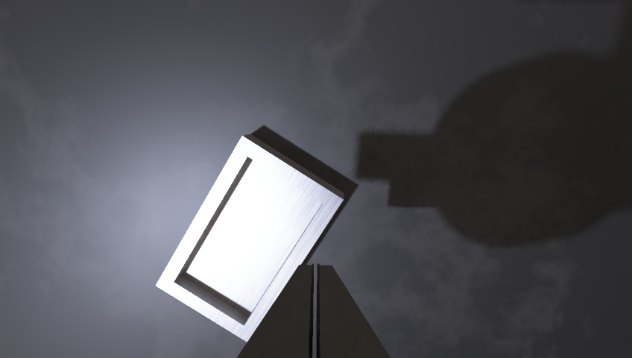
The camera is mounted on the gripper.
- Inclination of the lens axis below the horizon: 79 deg
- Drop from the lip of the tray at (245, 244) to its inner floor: 0.8 centimeters
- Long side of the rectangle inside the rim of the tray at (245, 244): 7.4 centimeters
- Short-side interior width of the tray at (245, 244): 4.1 centimeters
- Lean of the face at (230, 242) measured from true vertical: 90 deg
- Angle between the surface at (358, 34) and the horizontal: 0 deg
